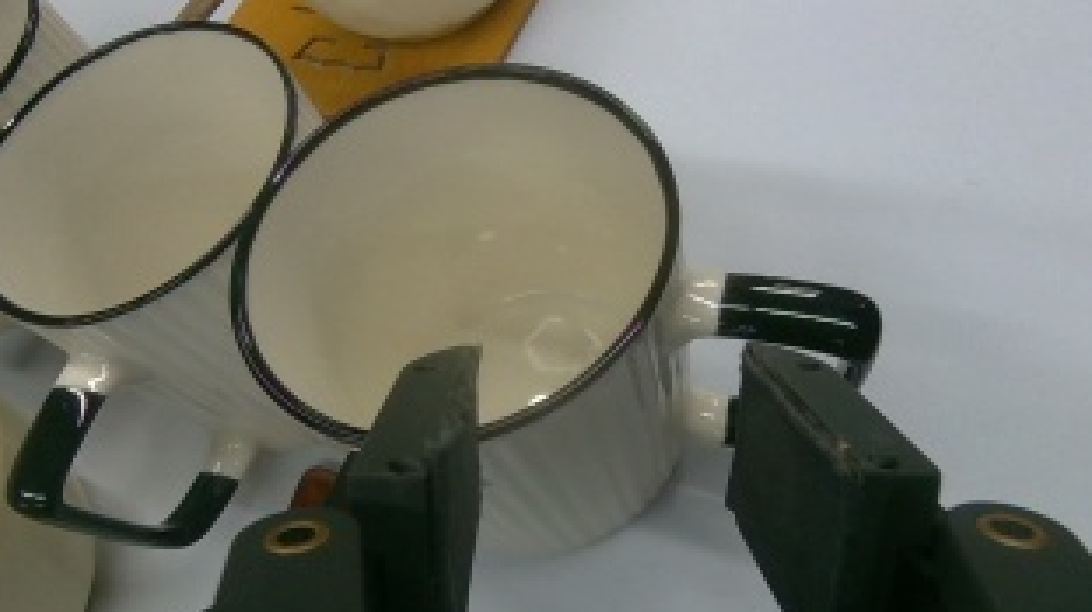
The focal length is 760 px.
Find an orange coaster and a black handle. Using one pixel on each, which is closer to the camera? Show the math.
Orange coaster: at (344, 64), depth ≈ 31.3 cm
Black handle: at (775, 309), depth ≈ 13.9 cm
Compare the depths: 13.9 < 31.3
Answer: black handle
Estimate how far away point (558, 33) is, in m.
0.299
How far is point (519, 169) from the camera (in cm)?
18.4
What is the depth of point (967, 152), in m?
0.238
